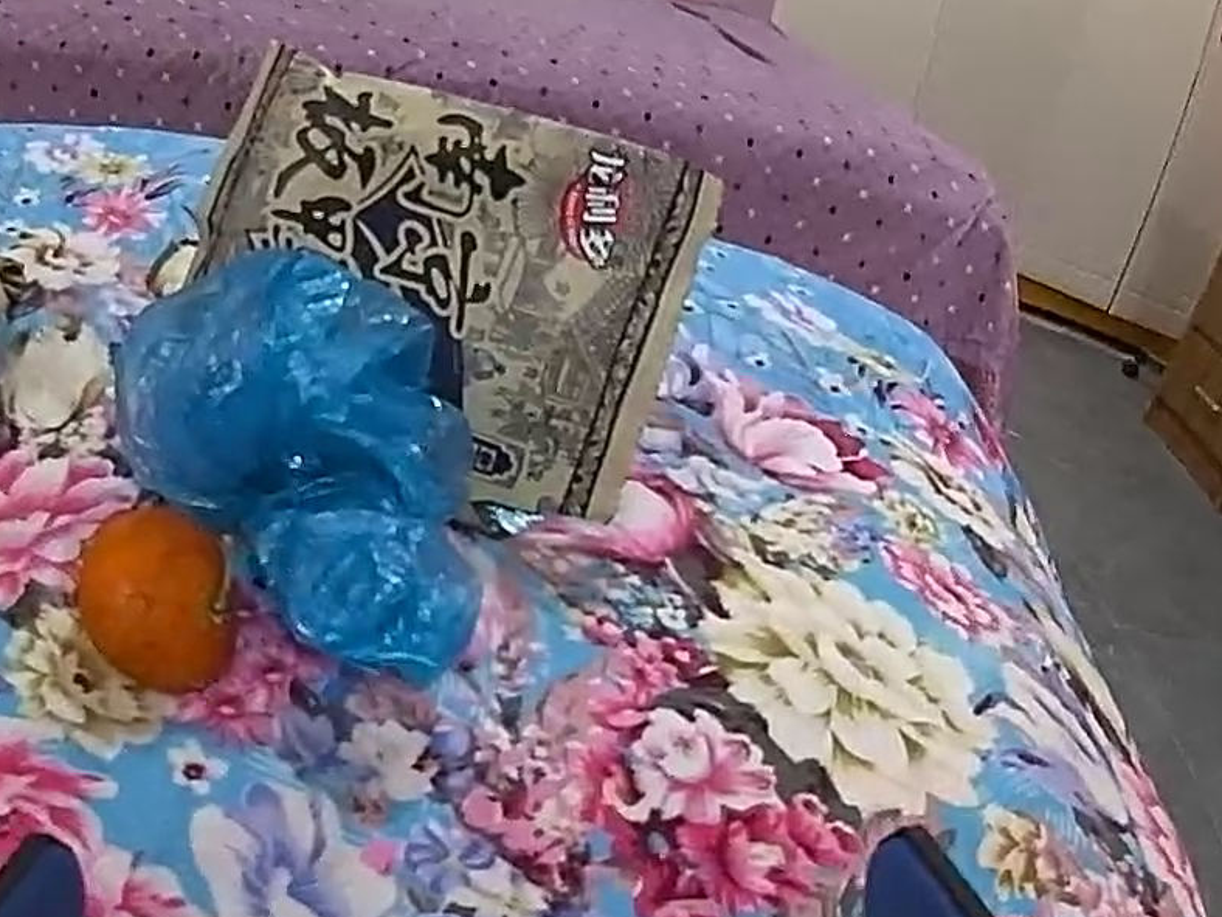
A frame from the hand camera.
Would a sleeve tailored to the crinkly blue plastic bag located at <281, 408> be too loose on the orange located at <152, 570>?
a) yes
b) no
a
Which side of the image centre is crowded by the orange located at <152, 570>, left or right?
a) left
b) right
a
